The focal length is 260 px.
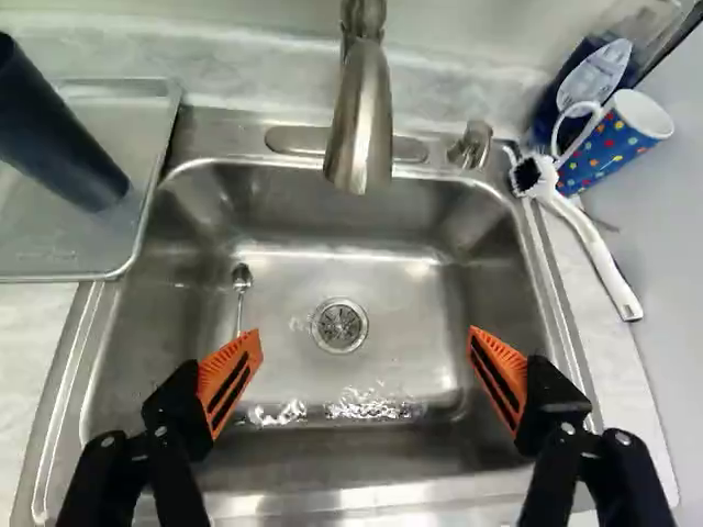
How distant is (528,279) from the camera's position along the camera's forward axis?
15.24 inches

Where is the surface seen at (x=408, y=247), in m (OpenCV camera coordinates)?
(0.103, -0.059, 0.582)

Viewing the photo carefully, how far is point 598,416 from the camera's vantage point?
1.054 ft

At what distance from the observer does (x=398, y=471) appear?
294 millimetres

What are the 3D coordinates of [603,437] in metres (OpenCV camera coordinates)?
(0.098, 0.066, 0.103)

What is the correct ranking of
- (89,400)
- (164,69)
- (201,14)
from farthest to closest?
1. (164,69)
2. (201,14)
3. (89,400)

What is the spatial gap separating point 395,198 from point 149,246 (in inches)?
14.55

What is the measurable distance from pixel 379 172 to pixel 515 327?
0.350 metres

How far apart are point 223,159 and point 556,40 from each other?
52.7 cm

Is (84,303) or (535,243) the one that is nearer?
(84,303)

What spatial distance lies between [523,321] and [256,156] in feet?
1.540

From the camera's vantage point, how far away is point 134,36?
0.340 meters

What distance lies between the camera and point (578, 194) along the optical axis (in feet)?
1.487

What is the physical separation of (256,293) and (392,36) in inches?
19.10

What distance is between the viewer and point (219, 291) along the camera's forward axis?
0.501 m

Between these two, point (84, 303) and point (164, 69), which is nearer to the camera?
point (84, 303)

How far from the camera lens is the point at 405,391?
1.632 feet

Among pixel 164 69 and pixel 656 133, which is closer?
pixel 656 133

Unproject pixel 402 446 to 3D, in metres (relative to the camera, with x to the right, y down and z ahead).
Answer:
(0.058, 0.243, 0.371)

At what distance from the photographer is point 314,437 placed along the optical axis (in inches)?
16.16

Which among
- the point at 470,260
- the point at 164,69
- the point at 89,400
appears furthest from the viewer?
the point at 470,260

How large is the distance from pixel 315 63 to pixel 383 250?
1.146 feet

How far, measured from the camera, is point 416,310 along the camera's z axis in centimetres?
56.2
